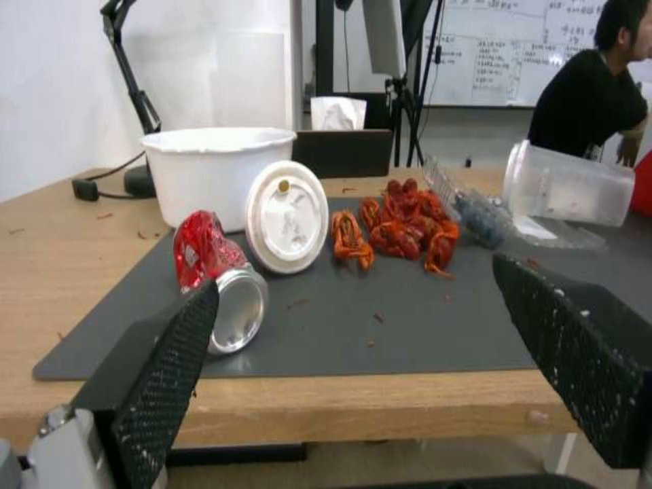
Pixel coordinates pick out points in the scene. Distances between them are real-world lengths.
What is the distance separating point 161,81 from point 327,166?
1.384 ft

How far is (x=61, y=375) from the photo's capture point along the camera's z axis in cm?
23.7

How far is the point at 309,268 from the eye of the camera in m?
0.373

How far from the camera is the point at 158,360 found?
8.0 cm

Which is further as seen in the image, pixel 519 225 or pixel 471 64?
pixel 471 64

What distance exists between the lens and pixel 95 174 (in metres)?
0.757

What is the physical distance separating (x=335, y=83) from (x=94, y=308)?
2.539 meters

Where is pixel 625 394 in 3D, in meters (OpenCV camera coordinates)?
(0.061, 0.022, 0.066)

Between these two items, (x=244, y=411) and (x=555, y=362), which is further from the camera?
(x=244, y=411)

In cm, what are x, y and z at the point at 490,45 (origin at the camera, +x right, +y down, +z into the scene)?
(120.9, -111.2, 240.7)

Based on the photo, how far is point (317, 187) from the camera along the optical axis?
356 mm

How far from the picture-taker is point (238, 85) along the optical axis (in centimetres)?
73.8

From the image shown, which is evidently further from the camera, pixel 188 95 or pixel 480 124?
pixel 480 124

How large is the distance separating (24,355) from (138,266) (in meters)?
0.134

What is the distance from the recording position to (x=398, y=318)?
0.970 ft

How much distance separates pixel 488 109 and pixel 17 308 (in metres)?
2.892

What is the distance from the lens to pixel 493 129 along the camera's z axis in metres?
2.781
